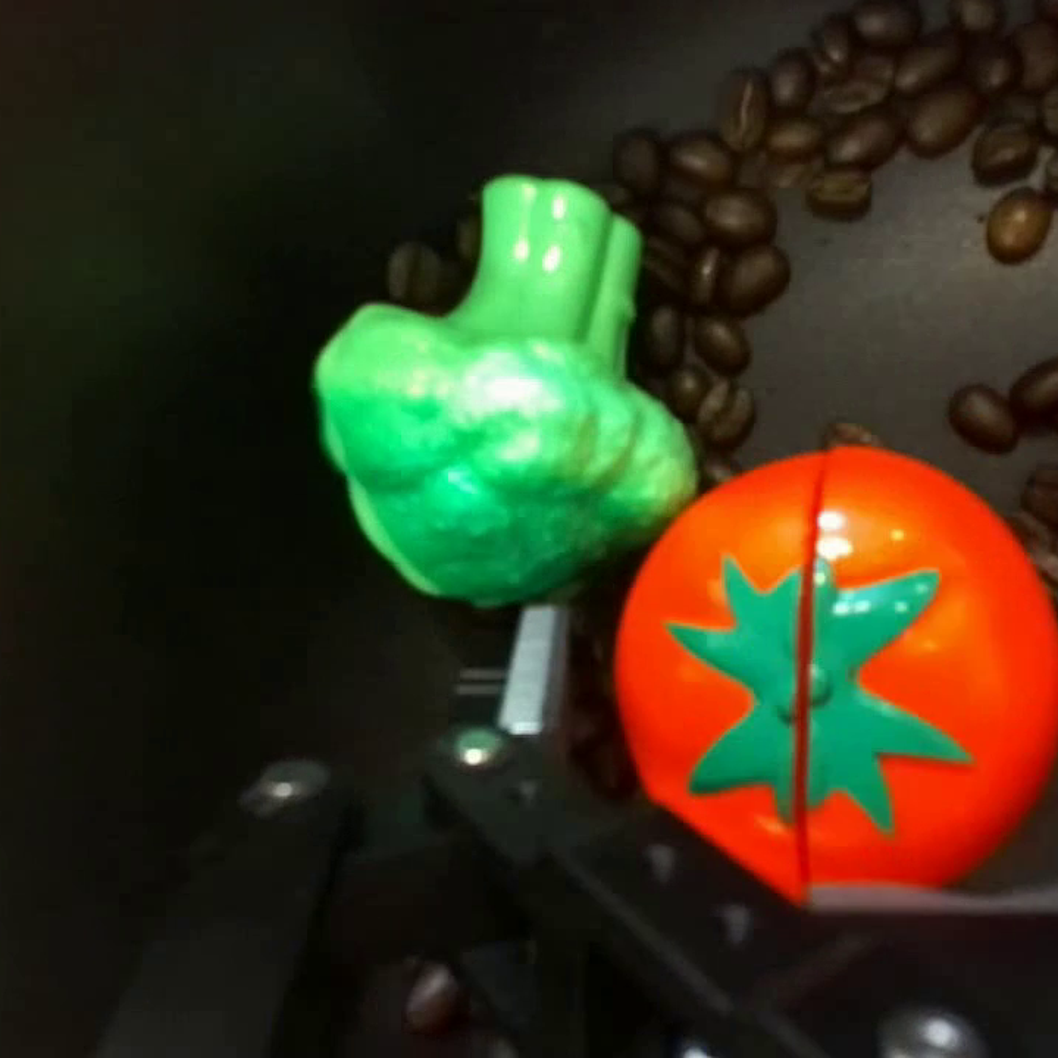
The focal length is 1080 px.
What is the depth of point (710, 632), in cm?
14.8
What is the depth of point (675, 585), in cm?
15.2
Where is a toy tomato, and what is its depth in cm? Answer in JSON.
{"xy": [842, 666], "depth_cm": 14.2}
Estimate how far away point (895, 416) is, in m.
0.17
